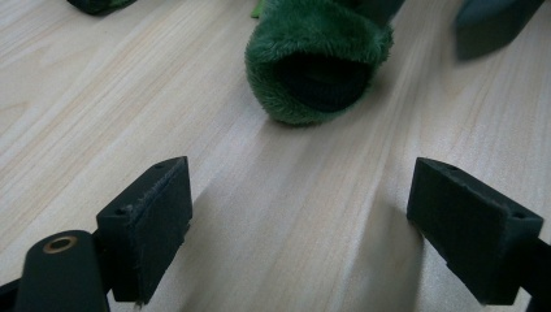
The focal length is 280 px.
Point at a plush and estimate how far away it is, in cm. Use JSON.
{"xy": [320, 42], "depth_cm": 9.0}
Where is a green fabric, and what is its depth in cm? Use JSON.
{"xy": [307, 27], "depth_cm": 8.8}
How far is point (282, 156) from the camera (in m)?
0.116
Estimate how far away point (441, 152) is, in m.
0.117
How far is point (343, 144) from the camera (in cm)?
11.9
